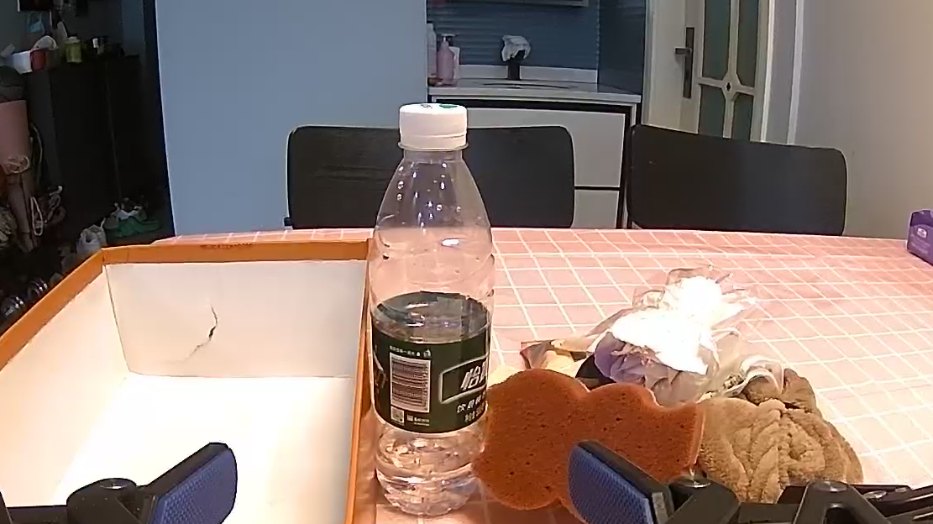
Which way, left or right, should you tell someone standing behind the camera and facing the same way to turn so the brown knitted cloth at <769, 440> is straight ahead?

right

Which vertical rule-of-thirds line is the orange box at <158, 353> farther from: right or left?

right

